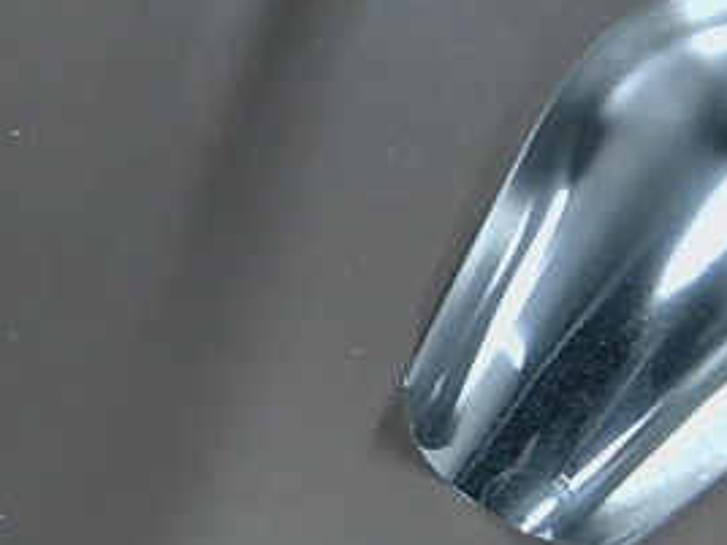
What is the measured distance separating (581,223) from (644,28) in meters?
0.048

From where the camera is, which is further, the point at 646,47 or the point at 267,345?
the point at 267,345

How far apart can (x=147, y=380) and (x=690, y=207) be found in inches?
5.64

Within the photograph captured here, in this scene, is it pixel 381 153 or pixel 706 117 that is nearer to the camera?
pixel 706 117

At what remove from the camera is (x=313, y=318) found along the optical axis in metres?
0.336

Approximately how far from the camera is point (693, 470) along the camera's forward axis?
31.9 centimetres

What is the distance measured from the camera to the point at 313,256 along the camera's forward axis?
337 mm

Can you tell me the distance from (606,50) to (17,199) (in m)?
0.155

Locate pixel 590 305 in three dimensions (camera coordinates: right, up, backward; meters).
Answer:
(0.055, -0.008, -0.320)

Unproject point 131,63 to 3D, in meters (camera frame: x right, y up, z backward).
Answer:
(-0.063, 0.057, -0.337)

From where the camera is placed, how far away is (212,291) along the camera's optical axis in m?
0.334

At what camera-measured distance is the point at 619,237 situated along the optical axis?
31.9 cm

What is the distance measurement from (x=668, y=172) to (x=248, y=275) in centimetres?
10.8

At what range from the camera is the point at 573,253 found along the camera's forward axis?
0.320 metres

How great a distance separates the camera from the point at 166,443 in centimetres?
33.0

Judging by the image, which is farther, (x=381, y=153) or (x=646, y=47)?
(x=381, y=153)

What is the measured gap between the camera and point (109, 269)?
1.090 feet

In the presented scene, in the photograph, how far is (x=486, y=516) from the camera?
33.6cm

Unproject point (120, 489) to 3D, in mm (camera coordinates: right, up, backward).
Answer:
(-64, -58, -328)

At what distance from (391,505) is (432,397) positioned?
0.105ft

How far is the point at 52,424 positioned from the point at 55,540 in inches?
1.23
